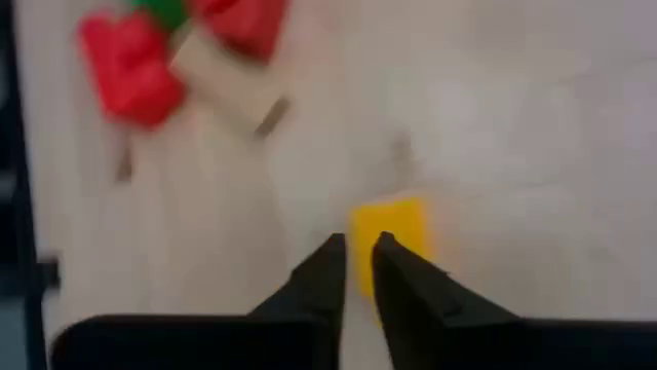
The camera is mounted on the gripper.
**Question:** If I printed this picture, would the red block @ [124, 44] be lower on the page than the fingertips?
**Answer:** no

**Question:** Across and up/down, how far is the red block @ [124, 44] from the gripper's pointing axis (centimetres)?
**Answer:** 12.7 centimetres to the left, 6.5 centimetres up

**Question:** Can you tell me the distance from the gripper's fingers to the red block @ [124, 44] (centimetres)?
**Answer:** 17.7 centimetres

